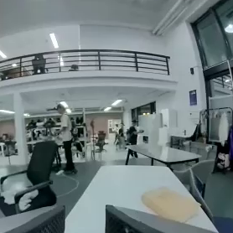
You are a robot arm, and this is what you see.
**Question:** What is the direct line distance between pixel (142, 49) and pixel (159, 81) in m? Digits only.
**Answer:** 1.29

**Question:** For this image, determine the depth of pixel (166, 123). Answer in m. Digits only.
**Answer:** 4.34

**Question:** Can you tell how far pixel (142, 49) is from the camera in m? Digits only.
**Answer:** 4.46

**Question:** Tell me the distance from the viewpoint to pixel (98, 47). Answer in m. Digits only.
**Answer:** 4.14

